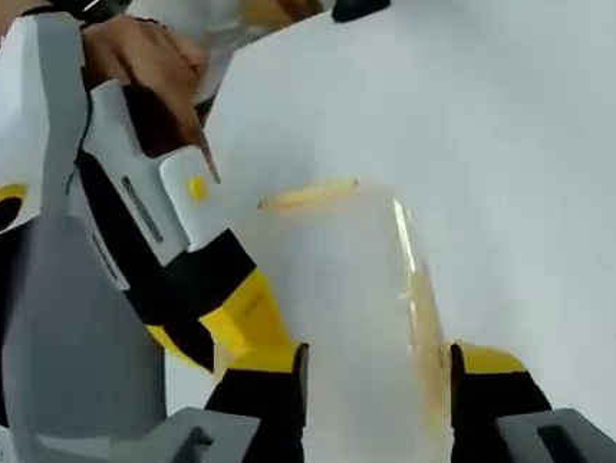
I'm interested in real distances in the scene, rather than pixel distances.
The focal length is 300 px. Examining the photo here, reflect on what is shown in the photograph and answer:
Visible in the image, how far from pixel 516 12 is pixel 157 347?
62.9 cm

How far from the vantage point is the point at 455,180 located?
0.210 meters

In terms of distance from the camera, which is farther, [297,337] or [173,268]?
[297,337]

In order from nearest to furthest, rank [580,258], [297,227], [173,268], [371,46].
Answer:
[173,268] → [580,258] → [297,227] → [371,46]

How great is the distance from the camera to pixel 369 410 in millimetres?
171

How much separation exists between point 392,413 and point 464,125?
234 mm

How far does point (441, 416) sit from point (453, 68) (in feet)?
1.049

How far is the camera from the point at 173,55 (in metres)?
0.101

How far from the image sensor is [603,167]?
0.494ft

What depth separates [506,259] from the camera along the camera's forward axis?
0.556ft

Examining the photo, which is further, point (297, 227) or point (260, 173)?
point (260, 173)

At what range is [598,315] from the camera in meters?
0.122

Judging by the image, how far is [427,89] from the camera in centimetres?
26.3

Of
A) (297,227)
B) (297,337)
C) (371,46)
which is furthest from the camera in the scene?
(371,46)

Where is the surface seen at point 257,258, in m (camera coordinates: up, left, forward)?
(-0.023, 0.044, 0.265)

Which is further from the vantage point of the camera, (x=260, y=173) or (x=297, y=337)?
(x=260, y=173)

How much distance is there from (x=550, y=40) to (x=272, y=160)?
36.2cm

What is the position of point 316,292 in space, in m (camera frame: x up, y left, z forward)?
(-0.045, -0.006, 0.225)

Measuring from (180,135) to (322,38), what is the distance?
1.330 ft

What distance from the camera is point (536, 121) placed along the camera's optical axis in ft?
0.639

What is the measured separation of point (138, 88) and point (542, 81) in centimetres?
32.6

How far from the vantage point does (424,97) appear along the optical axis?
0.857 ft

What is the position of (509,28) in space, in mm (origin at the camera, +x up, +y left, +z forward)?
(258, -238, 256)
